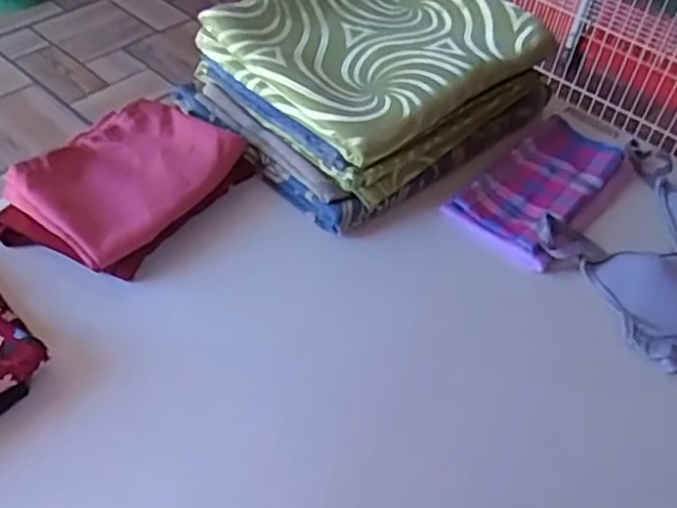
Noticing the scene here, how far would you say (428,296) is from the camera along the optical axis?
74.4 cm

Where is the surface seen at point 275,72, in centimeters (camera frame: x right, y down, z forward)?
(-6.6, -18.9, 74.2)

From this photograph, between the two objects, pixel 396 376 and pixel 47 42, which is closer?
pixel 396 376

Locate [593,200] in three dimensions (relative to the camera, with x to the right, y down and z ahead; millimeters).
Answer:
(281, -59, 790)

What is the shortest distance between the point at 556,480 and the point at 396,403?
7.44 inches

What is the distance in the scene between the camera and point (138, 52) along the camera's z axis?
2209 mm

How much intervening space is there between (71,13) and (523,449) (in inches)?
87.49

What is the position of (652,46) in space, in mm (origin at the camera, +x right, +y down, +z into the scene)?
(762, -505, 1746)

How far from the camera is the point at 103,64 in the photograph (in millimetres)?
2226

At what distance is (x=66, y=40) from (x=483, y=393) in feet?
6.684

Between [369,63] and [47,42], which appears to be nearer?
[369,63]

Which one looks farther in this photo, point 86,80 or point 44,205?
point 86,80

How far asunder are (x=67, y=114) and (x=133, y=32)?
1.636ft

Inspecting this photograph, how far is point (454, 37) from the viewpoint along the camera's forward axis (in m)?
0.832

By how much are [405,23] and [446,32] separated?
0.192ft

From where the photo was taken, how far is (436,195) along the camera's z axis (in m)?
0.820

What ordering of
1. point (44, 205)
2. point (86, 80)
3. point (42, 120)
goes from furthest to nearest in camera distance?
point (86, 80) → point (42, 120) → point (44, 205)

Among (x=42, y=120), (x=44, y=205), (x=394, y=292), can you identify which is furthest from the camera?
(x=42, y=120)

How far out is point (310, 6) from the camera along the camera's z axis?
84.0 centimetres

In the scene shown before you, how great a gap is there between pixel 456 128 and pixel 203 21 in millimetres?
305

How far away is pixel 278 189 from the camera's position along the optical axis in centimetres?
77.6

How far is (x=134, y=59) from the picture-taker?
2192 millimetres

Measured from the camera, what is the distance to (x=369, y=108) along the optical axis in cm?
73.3
